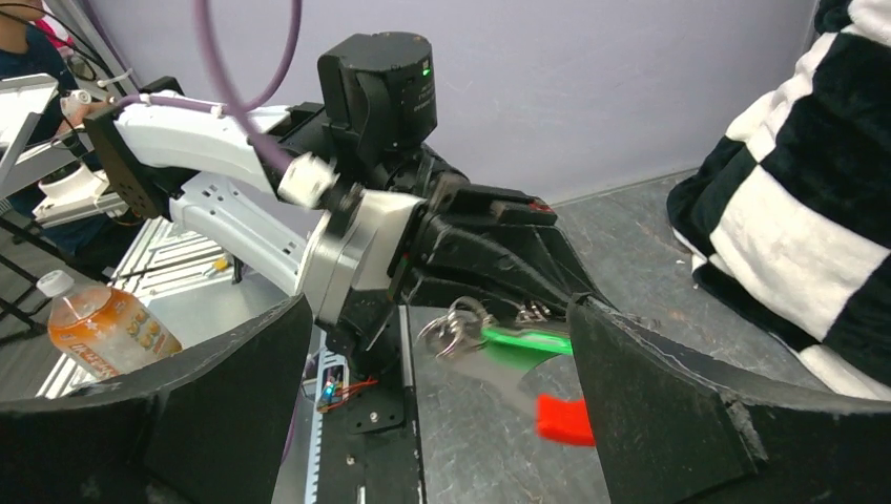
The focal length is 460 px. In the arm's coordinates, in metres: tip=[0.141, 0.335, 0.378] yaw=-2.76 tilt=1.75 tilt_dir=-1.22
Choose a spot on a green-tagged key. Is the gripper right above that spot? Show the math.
Green-tagged key: pixel (530, 338)
Going straight down, the gripper lands: below the picture
Gap right in the picture ~ 0.029 m
Gap up in the picture ~ 0.027 m
Picture right, in the arm's axes = (cos(yaw), sin(yaw)) = (cos(-2.76), sin(-2.76)) = (-0.928, -0.372)
Picture up, in the arm's axes = (-sin(yaw), cos(yaw)) = (0.372, -0.928)
Move = gap right * picture right + gap up * picture up = 0.029 * (-0.928, -0.372) + 0.027 * (0.372, -0.928) = (-0.017, -0.036) m
Target = tip + move = (0.141, 0.335) + (-0.017, -0.036) = (0.124, 0.299) m
Distance to move = sqrt((-0.017)**2 + (-0.036)**2) = 0.040 m
Lined up (within 0.02 m)? 0.040 >= 0.02, so no
